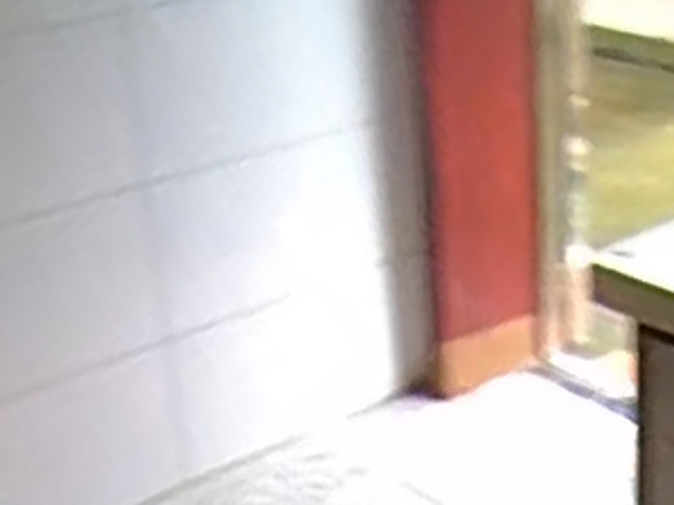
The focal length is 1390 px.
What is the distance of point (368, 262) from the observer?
107.69 inches

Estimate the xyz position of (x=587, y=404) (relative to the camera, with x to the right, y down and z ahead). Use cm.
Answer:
(49.9, 30.6, 274.8)

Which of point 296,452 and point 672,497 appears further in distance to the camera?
point 296,452

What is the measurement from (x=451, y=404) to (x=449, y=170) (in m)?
0.487

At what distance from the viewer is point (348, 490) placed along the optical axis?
8.657ft

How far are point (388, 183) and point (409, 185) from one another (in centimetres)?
5.9

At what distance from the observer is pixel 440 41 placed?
2.653 metres

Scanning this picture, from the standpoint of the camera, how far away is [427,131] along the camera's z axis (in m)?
2.762

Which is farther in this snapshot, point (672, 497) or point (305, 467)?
point (305, 467)

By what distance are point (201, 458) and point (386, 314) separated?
1.528 ft

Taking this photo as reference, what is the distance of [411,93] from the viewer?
8.674ft

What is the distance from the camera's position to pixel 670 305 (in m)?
1.472

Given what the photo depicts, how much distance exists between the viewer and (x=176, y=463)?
2650mm

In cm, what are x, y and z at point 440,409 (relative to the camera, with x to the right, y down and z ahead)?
(21.3, 32.3, 286.0)

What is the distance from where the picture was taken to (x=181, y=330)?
2.584 m

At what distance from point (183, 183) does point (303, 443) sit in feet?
2.065

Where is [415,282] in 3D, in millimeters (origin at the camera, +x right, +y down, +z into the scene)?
(163, 63, 2879)

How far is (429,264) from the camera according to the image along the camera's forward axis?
291.1cm

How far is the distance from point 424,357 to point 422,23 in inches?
28.60

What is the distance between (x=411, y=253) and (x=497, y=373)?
1.070 feet
